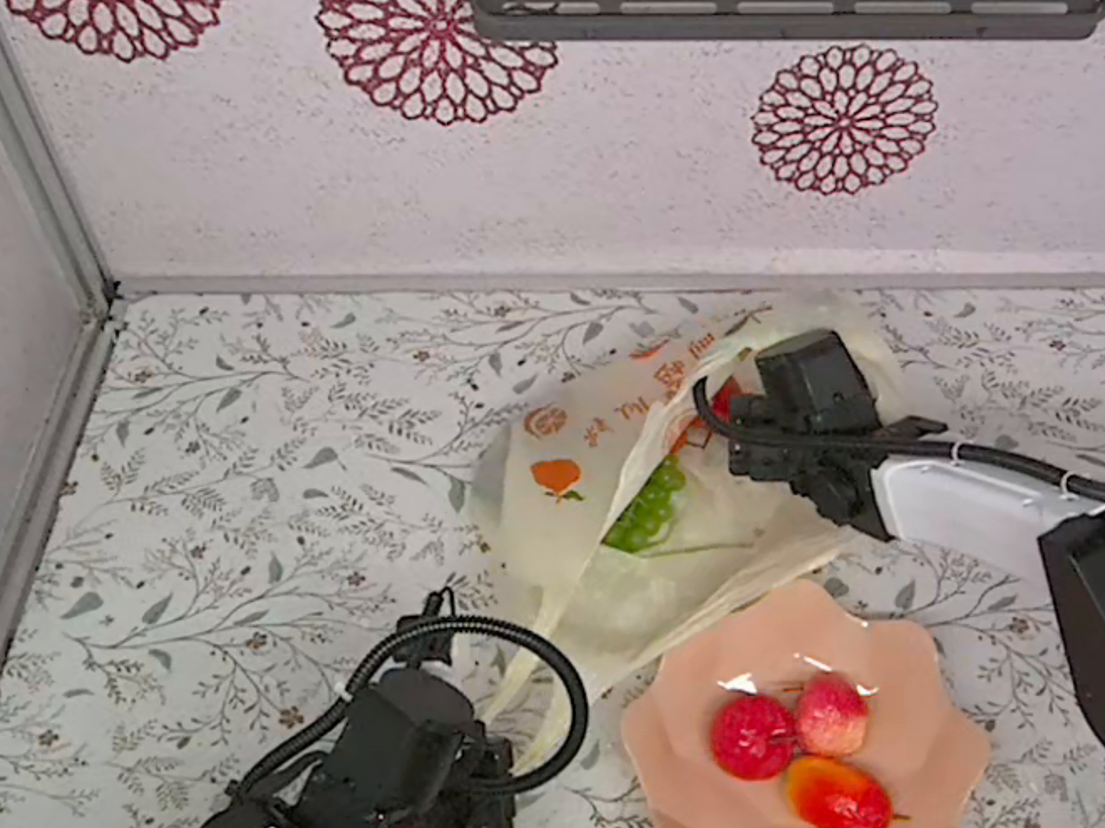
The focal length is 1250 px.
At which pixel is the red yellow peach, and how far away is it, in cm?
(836, 716), 88.5 cm
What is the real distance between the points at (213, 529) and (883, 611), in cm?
56.5
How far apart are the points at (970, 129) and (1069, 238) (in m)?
0.193
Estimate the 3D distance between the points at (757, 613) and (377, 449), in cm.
38.2
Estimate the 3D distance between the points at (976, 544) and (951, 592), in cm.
33.0
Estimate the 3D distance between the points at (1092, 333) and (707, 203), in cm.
39.5
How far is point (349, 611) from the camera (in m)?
1.007
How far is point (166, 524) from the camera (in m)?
1.068
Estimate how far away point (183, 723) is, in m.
0.944
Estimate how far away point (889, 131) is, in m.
1.159
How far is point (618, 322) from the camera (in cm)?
121.0
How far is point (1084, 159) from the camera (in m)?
1.183
